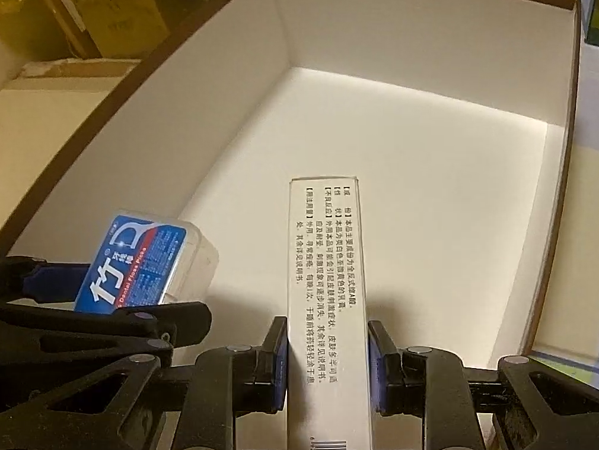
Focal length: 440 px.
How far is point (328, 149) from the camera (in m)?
0.327
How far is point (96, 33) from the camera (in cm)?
90.5
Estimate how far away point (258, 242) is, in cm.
29.4
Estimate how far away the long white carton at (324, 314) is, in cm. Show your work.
True size ~ 2.2 cm
Edge pixels: (287, 315), (365, 313)
Size in pixels = sqrt((365 - 287)**2 + (315 - 313)**2) = 78 px
Distance from the camera = focal length * true size / size in pixels = 440 * 2.2 / 78 = 12.4 cm
